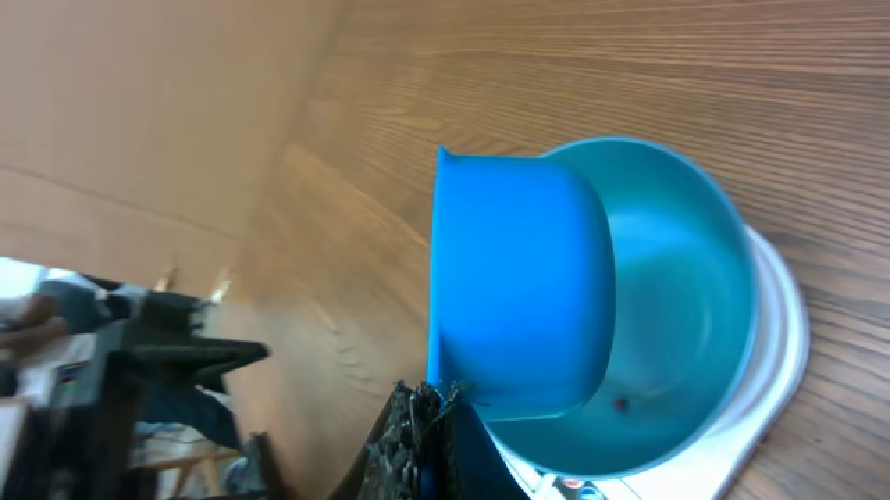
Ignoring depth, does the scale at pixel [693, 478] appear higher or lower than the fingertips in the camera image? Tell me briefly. The scale at pixel [693, 478] is lower in the camera image.
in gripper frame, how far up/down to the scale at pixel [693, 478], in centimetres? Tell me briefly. Move 13.3 centimetres down.
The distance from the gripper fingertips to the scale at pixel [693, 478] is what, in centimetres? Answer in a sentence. The scale at pixel [693, 478] is located 20.6 centimetres from the end effector's fingertips.
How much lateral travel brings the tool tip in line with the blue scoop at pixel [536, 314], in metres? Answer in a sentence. Measured left/right from the fingertips, the blue scoop at pixel [536, 314] sits 0.023 metres to the right.
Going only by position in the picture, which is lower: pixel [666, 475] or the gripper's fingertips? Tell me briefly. In the picture, pixel [666, 475] appears lower than the gripper's fingertips.
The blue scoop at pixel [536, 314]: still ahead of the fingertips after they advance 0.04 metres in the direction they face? no
